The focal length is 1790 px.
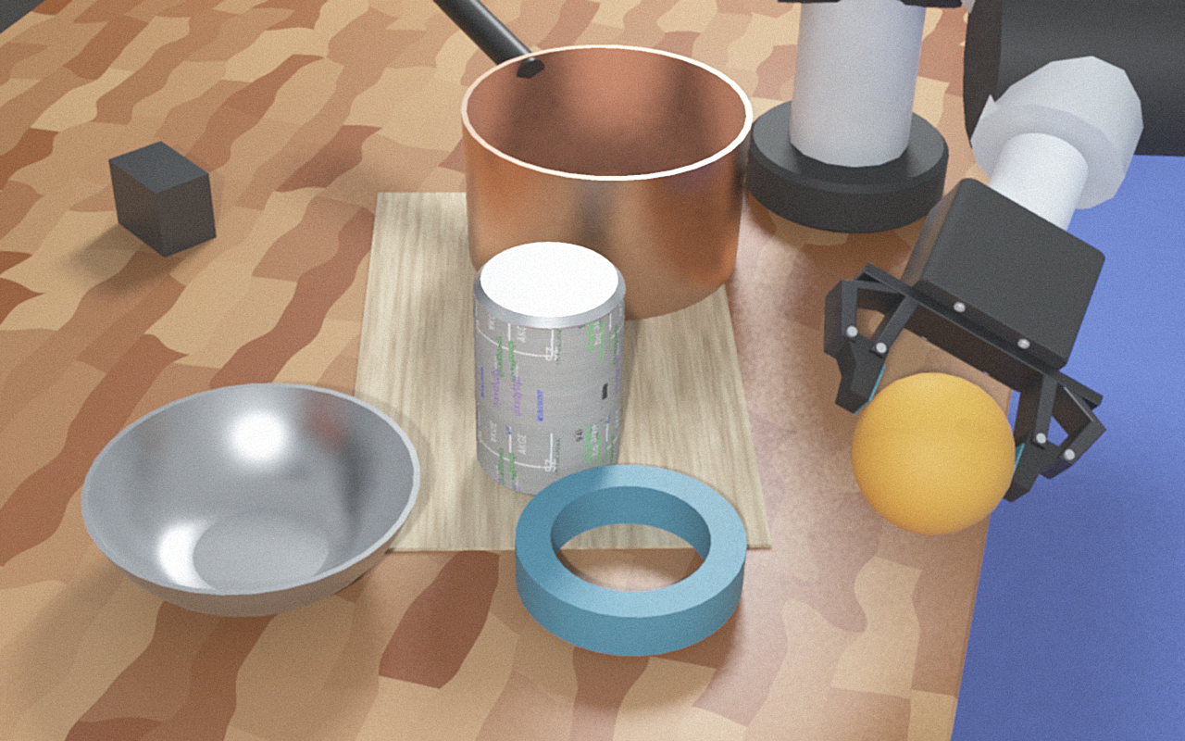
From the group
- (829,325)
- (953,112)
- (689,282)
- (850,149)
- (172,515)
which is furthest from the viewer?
(953,112)

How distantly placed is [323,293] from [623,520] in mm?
271

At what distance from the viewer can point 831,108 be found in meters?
1.103

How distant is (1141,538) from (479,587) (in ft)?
4.891

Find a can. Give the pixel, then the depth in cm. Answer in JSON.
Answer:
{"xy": [547, 364], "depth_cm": 85.0}

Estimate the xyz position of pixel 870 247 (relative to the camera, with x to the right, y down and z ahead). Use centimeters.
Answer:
(17.3, -7.6, 111.0)

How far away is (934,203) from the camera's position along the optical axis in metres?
1.139

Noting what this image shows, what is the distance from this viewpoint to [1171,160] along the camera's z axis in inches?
115.37

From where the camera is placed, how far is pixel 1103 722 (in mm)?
1909

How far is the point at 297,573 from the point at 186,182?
322mm

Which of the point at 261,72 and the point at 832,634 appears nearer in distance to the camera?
the point at 832,634

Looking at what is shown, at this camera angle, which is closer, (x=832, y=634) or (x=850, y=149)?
(x=832, y=634)

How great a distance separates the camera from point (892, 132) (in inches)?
44.00

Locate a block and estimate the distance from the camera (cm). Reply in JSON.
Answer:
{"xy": [163, 198], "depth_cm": 106.4}

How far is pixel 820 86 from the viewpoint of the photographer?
1101 millimetres

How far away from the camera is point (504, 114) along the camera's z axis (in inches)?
43.52

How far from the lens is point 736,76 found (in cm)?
130.1

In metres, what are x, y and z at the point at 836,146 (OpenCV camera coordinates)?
(0.152, -0.140, 1.117)

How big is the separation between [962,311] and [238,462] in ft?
1.190
